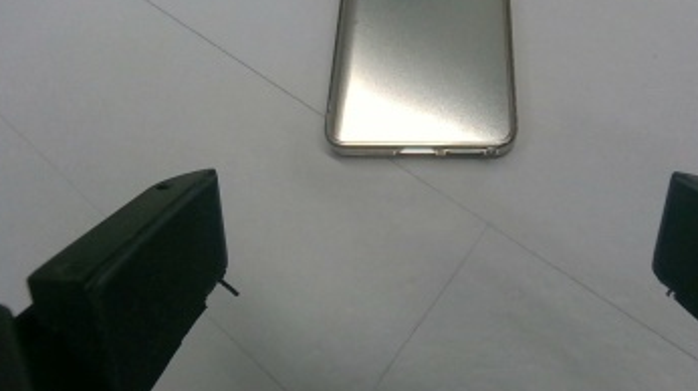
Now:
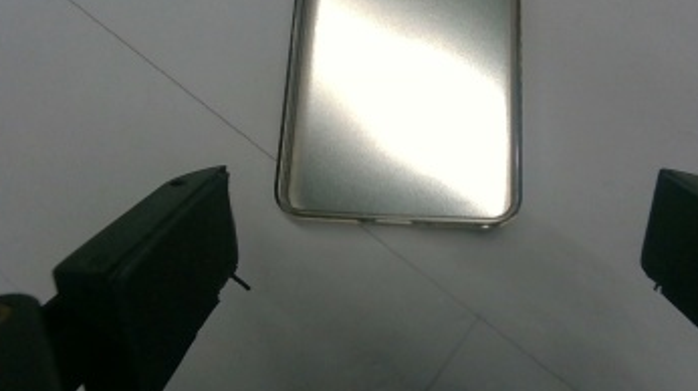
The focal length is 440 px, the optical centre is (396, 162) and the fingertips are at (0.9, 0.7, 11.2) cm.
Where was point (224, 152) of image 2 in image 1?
[280, 111]
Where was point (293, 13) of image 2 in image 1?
[338, 16]
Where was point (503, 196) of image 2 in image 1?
[505, 128]
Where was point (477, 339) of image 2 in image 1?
[487, 242]
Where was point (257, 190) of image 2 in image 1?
[306, 137]
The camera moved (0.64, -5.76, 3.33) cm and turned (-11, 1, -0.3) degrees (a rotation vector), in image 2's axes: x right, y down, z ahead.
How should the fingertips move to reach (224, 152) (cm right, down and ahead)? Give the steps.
In image 1: (280, 111)
Lens distortion: small
With the camera's turn undone = (280, 111) rotated by (11, -1, 0.3) degrees = (267, 21)
Shift in y = 21 - 152 = -131 px
Pixels from centre = 21 - 162 = -141 px
Depth = (focal length × move down - pixels from centre × move ahead) / shift = (440 × (-5.76) - (-141) × 3.33) / (-131) = (-2534.4 - (-469.53)) / (-131) = -2064.87 / (-131) = 15.8 cm
Right of the camera = (x - centre x) × depth / focal length = (224 - 396) × 15.8 / 440 = -6.2 cm
Down from the camera = (y - centre y) × depth / focal length = (152 - 162) × 15.8 / 440 = -0.4 cm
From the fingertips = (right, down, depth) - fingertips = (-6.2, -0.4, 15.8) - (0.9, 0.7, 11.2) = (-7.1, -1.1, 4.6) cm
Would closing now pinch that exact spot? no
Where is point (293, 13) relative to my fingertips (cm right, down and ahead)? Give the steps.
In image 1: (338, 16)
Lens distortion: small
With the camera's turn undone = (338, 16) rotated by (11, -1, 0.3) degrees = (326, -86)
Shift in y = -86 - 13 = -99 px
Pixels from centre = -86 - 162 = -248 px
Depth = (focal length × move down - pixels from centre × move ahead) / shift = (440 × (-5.76) - (-248) × 3.33) / (-99) = (-2534.4 - (-825.84)) / (-99) = -1708.56 / (-99) = 17.3 cm
Right of the camera = (x - centre x) × depth / focal length = (293 - 396) × 17.3 / 440 = -4.0 cm
Down from the camera = (y - centre y) × depth / focal length = (13 - 162) × 17.3 / 440 = -5.9 cm
From the fingertips = (right, down, depth) - fingertips = (-4.0, -5.9, 17.3) - (0.9, 0.7, 11.2) = (-4.9, -6.6, 6.1) cm
Would closing now pinch that exact spot? no
